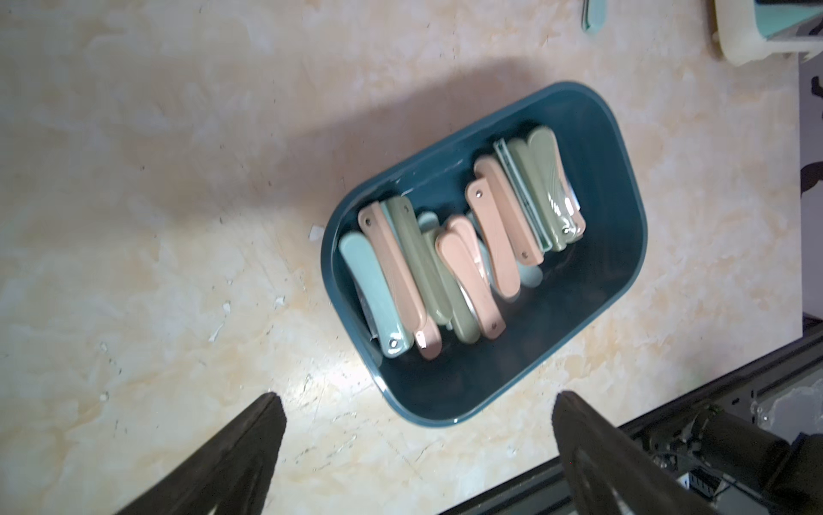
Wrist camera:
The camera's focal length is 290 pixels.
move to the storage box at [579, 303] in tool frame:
Right by 139 mm, down by 58 mm and forward by 134 mm.
